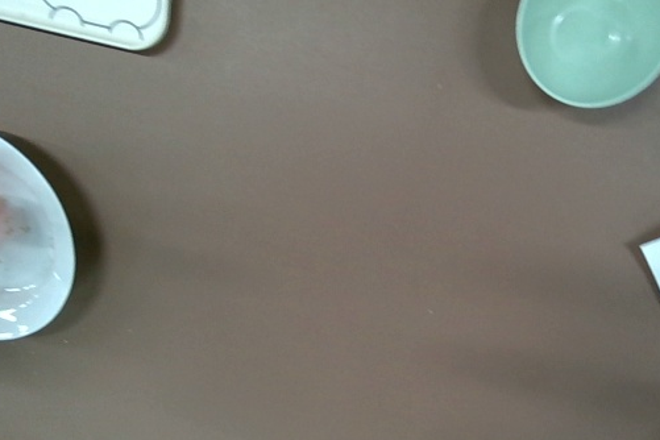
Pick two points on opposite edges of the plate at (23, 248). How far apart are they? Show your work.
True size ≈ 18.5 cm
Edge pixels: (23, 156), (23, 336)
Size in the image = 336 - 156 = 180 px
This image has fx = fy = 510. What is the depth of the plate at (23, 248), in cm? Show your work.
Depth = focal length * true size / size in the image = 510 * 18.5 / 180 = 52.4 cm
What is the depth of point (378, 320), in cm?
52.6
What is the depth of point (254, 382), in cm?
56.2
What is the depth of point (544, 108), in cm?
45.1
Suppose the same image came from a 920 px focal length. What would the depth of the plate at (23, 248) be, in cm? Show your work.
Depth = focal length * true size / size in the image = 920 * 18.5 / 180 = 94.6 cm
